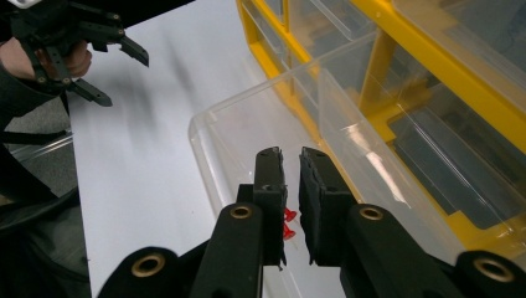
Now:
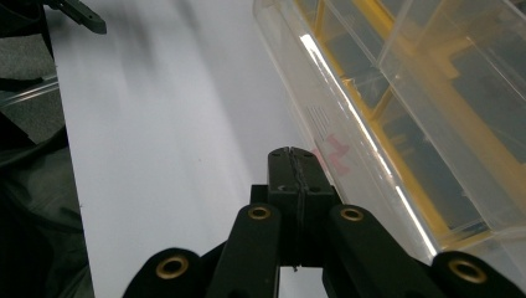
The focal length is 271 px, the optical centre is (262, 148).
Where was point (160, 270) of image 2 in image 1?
on the gripper
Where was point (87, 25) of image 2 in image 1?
[96, 101]
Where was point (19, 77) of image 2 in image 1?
[45, 131]
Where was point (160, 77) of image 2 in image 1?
[160, 136]
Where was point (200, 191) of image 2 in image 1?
[194, 240]
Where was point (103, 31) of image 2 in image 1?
[109, 104]
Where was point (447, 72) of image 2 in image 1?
[385, 134]
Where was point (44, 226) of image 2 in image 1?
[61, 276]
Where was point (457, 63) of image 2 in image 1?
[393, 126]
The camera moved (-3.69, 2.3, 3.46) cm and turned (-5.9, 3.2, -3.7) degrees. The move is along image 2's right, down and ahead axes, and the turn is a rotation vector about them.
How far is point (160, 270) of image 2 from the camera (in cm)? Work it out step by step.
Match in image 1: it moves with the camera, so can't triangulate
Depth ~ 5.6 cm
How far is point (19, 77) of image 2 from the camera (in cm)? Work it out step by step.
Match in image 1: (45, 131)
Lens distortion: small
Corrected for the turn = (45, 131) rotated by (5.9, -3.2, 3.7) degrees = (18, 86)
Shift in y = 86 - 77 = 9 px, too small to triangulate
Depth ~ 112.7 cm
